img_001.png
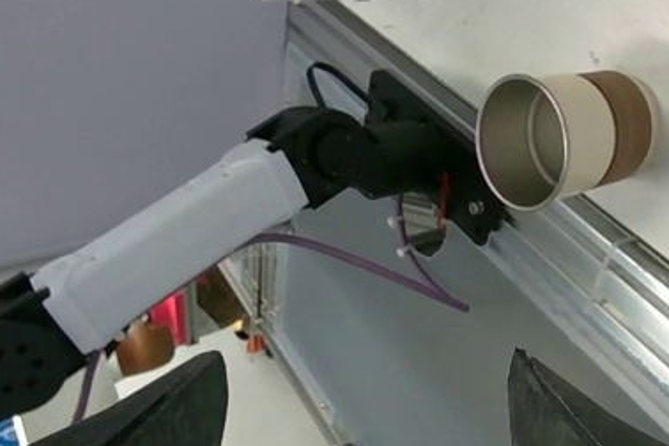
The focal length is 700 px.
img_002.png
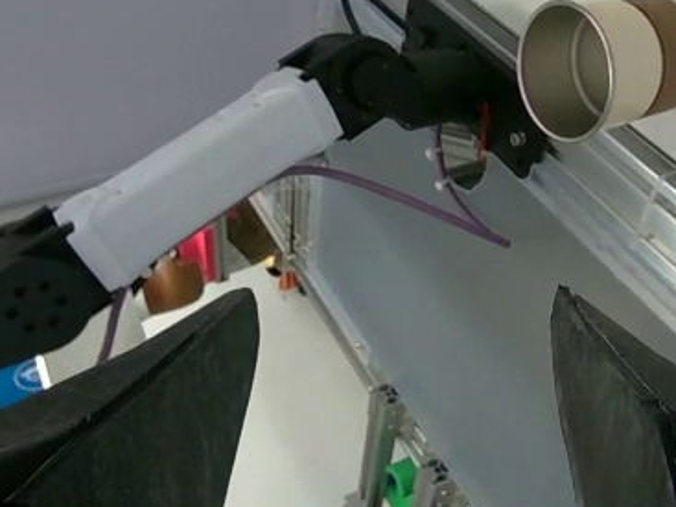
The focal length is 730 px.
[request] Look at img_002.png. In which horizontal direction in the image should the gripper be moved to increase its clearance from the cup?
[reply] left
